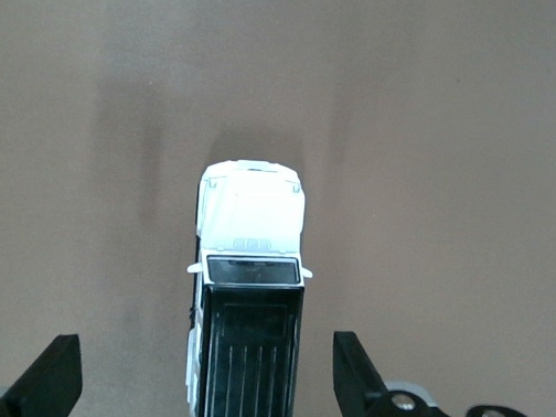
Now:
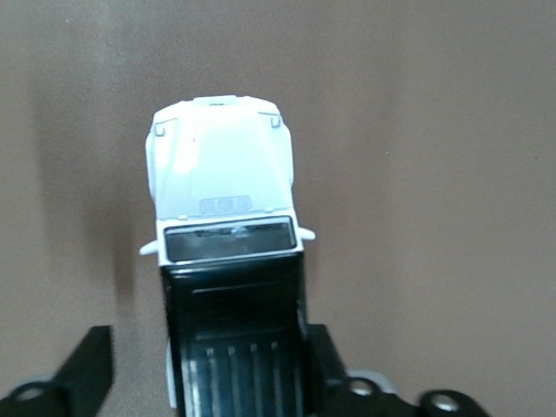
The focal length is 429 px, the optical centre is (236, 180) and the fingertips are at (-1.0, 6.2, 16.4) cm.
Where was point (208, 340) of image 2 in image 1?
[229, 340]
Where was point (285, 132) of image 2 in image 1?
[301, 196]
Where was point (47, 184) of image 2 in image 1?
[114, 202]
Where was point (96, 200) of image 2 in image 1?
[147, 219]
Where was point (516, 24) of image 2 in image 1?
[486, 134]
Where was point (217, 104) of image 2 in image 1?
[256, 169]
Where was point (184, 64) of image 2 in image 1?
[232, 128]
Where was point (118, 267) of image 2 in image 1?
[152, 270]
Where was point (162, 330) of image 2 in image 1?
[184, 326]
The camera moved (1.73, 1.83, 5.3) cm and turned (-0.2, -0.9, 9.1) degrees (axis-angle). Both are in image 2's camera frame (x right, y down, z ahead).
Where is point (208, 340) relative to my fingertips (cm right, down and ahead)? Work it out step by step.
Same point in image 1: (229, 340)
Lens distortion: small
Without the rotation = (229, 340) rotated by (0.2, 0.9, -9.1) degrees = (261, 337)
Parallax in x = 261 - 208 = 53 px
Pixels from centre = 261 - 236 = 25 px
Depth = (focal length * move right - pixels from centre * move ahead) / parallax = (429 * 1.73 - 25 * 5.3) / 53 = (742.17 - 132.5) / 53 = 609.67 / 53 = 11.5 cm
Right of the camera = (x - centre x) * depth / focal length = (208 - 236) * 11.5 / 429 = -0.8 cm
Down from the camera = (y - centre y) * depth / focal length = (340 - 180) * 11.5 / 429 = 4.3 cm
From the fingertips = (right, down, depth) - fingertips = (-0.8, 4.3, 11.5) - (-1.0, 6.2, 16.4) = (0.2, -1.9, -4.9) cm
Between the fingers? no
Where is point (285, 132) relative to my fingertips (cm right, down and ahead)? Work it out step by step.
Same point in image 1: (301, 196)
Lens distortion: small
Without the rotation = (301, 196) rotated by (0.2, 0.9, -9.1) degrees = (309, 184)
Parallax in y = 184 - 132 = 52 px
Pixels from centre = 184 - 180 = 4 px
Depth = (focal length * move down - pixels from centre * move ahead) / parallax = (429 * 1.83 - 4 * 5.3) / 52 = (785.07 - 21.2) / 52 = 763.87 / 52 = 14.7 cm
Right of the camera = (x - centre x) * depth / focal length = (285 - 236) * 14.7 / 429 = 1.7 cm
Down from the camera = (y - centre y) * depth / focal length = (132 - 180) * 14.7 / 429 = -1.6 cm
From the fingertips = (right, down, depth) - fingertips = (1.7, -1.6, 14.7) - (-1.0, 6.2, 16.4) = (2.7, -7.8, -1.7) cm
Between the fingers? no
